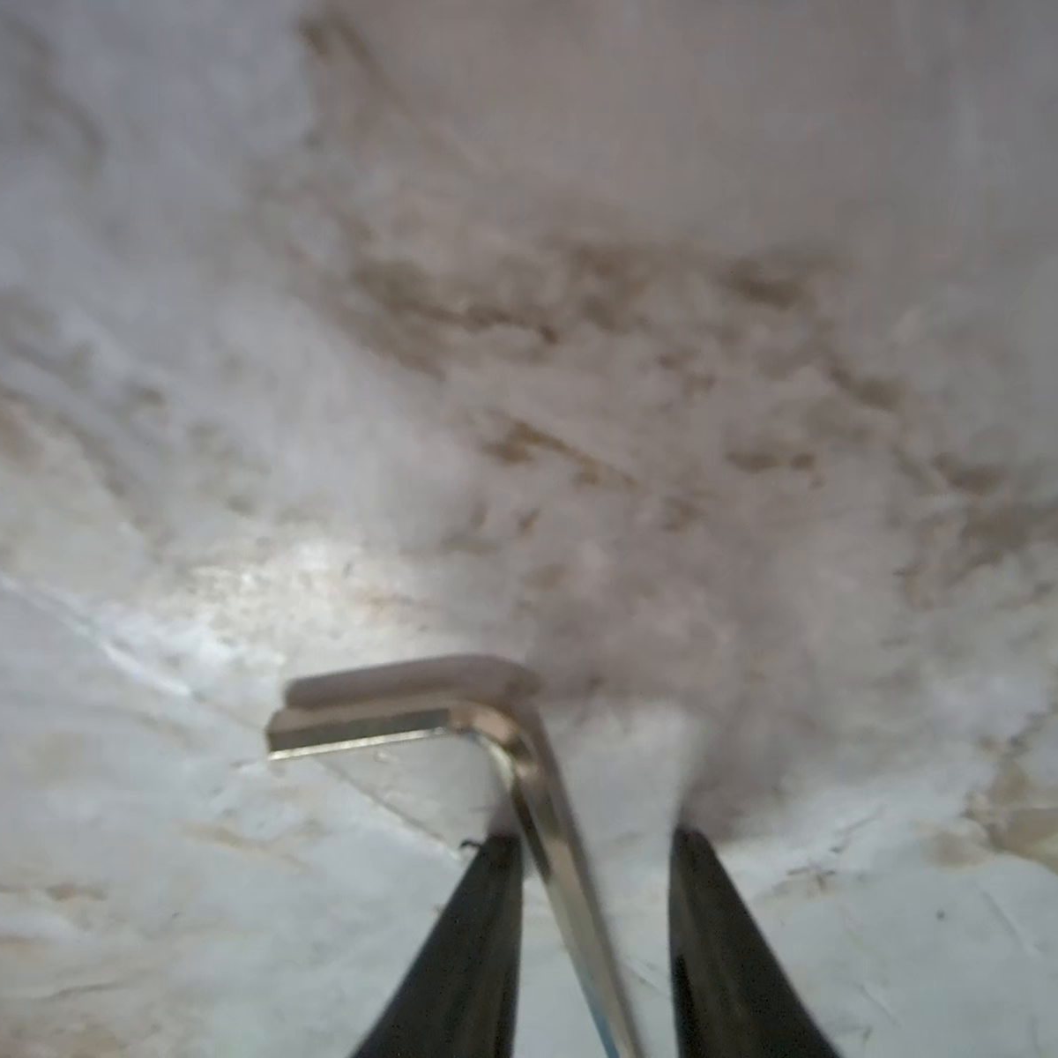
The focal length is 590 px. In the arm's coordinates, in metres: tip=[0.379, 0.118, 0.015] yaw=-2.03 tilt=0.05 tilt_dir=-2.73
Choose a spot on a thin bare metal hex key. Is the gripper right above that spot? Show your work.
Thin bare metal hex key: pixel (531, 783)
Going straight down, the gripper lands at: (600, 856)
Offset right in the image ≈ -0.011 m
Offset up in the image ≈ 0.019 m
Image right, in the arm's axes = (cos(yaw), sin(yaw)) = (cos(-2.03), sin(-2.03)) = (-0.443, -0.896)
Image up, in the arm's axes = (-sin(yaw), cos(yaw)) = (0.896, -0.443)
Move = offset right × image right + offset up × image up = -0.011 × (-0.443, -0.896) + 0.019 × (0.896, -0.443) = (0.022, 0.001) m
Target = tip + move = (0.379, 0.118) + (0.022, 0.001) = (0.401, 0.119) m
Distance to move = √(0.022² + 0.001²) = 0.022 m
Lined up (within 0.02 m)? 0.022 ≥ 0.02, so no
